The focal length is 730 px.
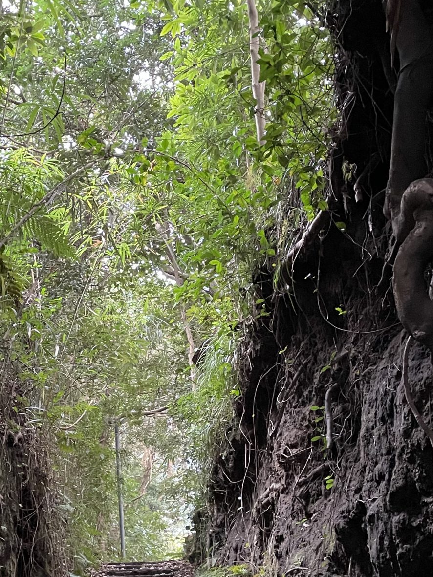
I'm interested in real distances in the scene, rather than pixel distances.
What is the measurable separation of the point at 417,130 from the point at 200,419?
580cm

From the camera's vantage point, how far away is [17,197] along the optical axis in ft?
14.3

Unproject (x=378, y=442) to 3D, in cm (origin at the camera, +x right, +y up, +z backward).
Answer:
(85, -81, -384)

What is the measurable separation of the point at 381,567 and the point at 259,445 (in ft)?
10.6

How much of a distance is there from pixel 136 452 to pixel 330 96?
1733 centimetres

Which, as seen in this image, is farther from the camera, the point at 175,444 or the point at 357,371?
the point at 175,444

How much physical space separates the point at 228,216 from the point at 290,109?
180 cm

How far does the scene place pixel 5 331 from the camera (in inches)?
166

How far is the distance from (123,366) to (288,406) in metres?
6.69

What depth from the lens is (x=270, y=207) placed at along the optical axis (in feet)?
18.9

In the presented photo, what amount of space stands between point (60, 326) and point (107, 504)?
8.23 meters

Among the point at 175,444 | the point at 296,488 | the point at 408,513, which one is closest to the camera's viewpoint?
the point at 408,513

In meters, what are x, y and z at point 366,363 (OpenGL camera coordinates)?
(0.85, -0.44, -4.21)

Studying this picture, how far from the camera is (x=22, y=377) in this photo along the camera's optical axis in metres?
4.60

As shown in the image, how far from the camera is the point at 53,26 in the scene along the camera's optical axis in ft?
27.3

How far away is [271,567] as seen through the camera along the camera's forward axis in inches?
223

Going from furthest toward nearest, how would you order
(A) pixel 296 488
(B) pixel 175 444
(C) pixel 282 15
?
(B) pixel 175 444 → (A) pixel 296 488 → (C) pixel 282 15

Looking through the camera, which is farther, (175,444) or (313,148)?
(175,444)

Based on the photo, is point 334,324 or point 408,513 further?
point 334,324

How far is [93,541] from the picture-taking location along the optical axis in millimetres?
11397

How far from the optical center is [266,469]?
20.9 feet

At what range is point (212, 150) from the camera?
6.62m

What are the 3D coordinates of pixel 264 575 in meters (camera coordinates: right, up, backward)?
(0.39, -2.38, -5.87)
